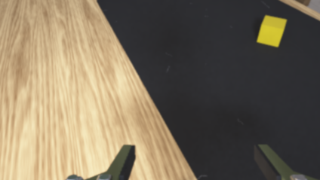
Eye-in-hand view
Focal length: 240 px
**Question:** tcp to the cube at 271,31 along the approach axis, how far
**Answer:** Approximately 218 mm.

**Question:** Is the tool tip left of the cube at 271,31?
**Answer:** Yes

